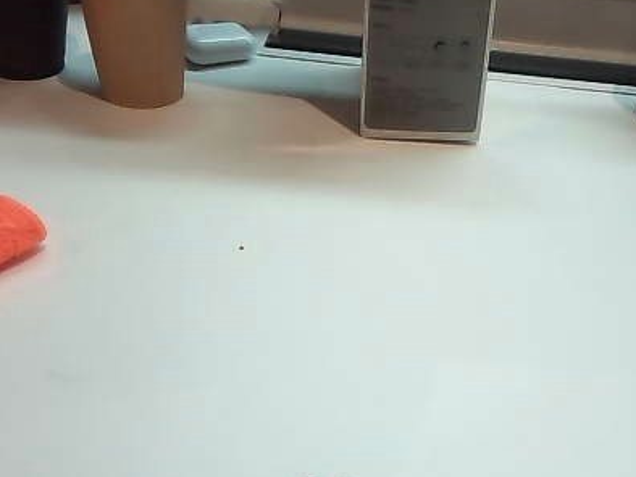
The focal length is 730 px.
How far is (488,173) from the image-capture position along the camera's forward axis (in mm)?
450

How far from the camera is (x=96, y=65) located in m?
0.495

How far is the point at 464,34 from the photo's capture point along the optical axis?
0.435m

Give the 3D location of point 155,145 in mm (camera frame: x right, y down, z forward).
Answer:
(-97, -56, 456)

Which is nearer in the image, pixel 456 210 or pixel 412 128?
pixel 456 210

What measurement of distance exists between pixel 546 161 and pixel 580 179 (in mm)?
28

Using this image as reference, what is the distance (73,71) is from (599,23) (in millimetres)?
446

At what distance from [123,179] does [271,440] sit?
202 millimetres

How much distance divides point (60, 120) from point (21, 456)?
0.860 feet

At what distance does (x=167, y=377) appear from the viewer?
302mm

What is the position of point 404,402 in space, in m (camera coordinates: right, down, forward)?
(0.035, 0.066, 0.294)

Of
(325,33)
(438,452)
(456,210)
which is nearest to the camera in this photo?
(438,452)

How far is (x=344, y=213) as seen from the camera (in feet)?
1.325

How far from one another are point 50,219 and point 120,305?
80 mm

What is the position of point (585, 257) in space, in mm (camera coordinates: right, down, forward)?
(142, 10, 379)

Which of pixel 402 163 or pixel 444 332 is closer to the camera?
pixel 444 332

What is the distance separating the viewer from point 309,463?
270 millimetres

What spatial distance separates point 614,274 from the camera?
0.368 metres

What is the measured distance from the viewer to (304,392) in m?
0.297

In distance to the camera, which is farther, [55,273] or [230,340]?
[55,273]

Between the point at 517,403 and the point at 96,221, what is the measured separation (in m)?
0.228

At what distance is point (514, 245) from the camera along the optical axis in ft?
1.264

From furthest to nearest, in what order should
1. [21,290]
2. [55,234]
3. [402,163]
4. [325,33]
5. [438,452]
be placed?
1. [325,33]
2. [402,163]
3. [55,234]
4. [21,290]
5. [438,452]
